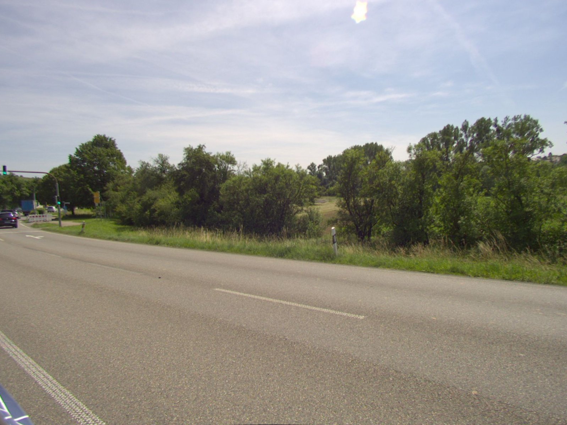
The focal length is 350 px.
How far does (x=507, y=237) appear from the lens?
626 inches

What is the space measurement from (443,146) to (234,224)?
46.0 ft

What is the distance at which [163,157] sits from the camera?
131 feet

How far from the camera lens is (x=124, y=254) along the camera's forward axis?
1307 cm

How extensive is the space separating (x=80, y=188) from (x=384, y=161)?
5706cm

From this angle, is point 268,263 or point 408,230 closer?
point 268,263

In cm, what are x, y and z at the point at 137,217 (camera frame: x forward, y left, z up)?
(3624, 1520, -55)

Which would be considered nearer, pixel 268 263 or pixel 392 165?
pixel 268 263

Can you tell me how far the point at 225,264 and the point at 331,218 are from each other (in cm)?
1111

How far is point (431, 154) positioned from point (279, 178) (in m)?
9.71

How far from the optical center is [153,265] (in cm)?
1004

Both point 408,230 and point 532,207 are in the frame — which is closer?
point 532,207

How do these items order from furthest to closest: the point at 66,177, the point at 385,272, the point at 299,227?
1. the point at 66,177
2. the point at 299,227
3. the point at 385,272

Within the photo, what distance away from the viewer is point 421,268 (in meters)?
8.82

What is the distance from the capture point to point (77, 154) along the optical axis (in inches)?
2432

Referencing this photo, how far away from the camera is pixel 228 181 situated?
89.3ft

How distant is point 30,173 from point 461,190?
1518 inches

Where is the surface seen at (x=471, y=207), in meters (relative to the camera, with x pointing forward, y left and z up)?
(14.80, -7.72, 0.19)

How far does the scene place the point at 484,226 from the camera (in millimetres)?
17363

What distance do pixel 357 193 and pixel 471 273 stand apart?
11385 mm

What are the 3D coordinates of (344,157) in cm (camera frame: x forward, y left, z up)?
(1865, -318, 279)

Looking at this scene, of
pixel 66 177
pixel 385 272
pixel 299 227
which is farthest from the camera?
pixel 66 177

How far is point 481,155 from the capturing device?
49.5 ft
